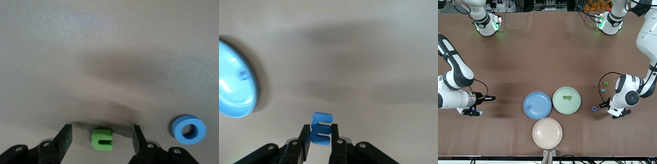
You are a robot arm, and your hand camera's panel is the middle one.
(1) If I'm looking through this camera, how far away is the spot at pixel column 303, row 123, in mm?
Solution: It's about 298 millimetres away.
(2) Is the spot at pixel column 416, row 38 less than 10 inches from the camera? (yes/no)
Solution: Yes.
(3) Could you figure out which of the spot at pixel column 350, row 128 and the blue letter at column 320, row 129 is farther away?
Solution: The spot at pixel column 350, row 128 sits farther back.
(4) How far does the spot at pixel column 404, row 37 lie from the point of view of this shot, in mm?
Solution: Close to 181 millimetres.
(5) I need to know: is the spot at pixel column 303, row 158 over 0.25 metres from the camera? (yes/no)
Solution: No.
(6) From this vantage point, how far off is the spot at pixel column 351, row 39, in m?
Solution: The depth is 0.202 metres.
